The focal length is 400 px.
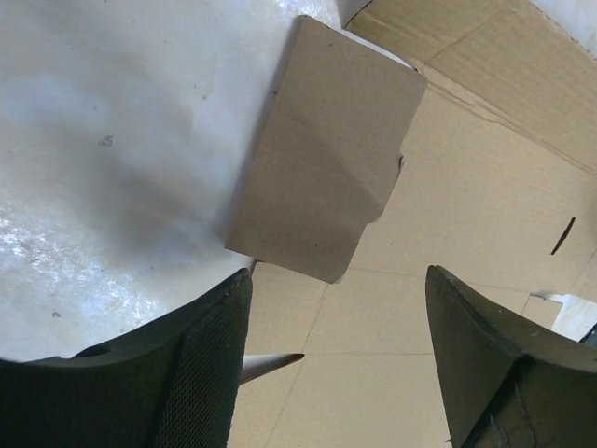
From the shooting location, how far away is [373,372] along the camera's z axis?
0.238 meters

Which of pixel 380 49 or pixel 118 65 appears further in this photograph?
pixel 380 49

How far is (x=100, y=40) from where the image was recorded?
11.9 centimetres

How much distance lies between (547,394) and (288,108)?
0.120 metres

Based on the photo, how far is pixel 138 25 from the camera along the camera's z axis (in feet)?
0.396

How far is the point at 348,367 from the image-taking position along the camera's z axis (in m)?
0.225

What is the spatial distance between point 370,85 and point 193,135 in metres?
0.069

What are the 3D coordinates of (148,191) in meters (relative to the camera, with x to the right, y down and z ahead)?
(-0.050, -0.011, 0.142)

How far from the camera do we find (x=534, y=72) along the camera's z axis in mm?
174

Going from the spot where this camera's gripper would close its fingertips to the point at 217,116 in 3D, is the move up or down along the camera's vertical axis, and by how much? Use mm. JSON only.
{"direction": "up", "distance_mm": 56}

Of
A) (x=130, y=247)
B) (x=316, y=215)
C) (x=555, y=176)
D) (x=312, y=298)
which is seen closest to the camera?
(x=130, y=247)

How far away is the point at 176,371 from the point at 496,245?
0.699ft

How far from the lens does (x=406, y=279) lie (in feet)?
0.703

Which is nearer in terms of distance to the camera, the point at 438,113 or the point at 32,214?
the point at 32,214

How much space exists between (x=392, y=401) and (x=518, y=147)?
177 mm

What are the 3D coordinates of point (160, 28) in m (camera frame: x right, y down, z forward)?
(-0.040, -0.058, 0.123)

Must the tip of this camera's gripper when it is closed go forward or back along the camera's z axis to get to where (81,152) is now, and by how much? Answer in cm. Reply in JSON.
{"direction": "back", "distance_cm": 1.9}

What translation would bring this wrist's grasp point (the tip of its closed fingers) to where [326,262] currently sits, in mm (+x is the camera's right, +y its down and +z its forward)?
(-3, -2, 34)

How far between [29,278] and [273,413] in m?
0.135

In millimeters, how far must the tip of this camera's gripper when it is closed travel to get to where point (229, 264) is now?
47

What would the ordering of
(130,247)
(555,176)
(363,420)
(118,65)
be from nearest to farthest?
(118,65) → (130,247) → (555,176) → (363,420)

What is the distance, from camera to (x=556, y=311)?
30.6 cm

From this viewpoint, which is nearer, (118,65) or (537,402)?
(537,402)

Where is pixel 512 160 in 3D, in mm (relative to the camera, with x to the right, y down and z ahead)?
(117, -35, 209)

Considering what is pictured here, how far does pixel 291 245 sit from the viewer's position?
172 mm

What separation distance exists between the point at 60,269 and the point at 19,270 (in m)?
0.011

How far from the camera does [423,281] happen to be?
0.725 ft
